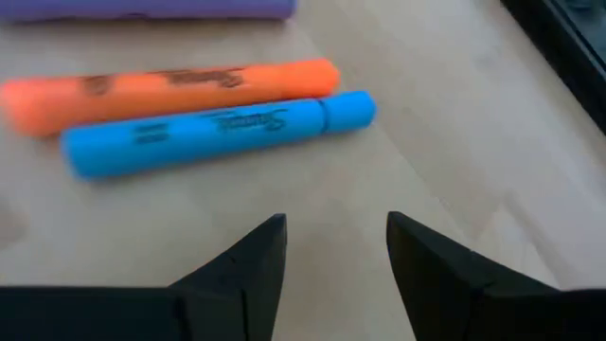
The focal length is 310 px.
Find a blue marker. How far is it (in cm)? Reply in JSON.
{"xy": [116, 148], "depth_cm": 9.7}
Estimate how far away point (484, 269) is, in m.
0.065
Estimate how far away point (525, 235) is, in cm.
16.6
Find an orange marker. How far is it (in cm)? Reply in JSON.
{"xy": [51, 104], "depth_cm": 9.5}
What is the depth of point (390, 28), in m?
0.174
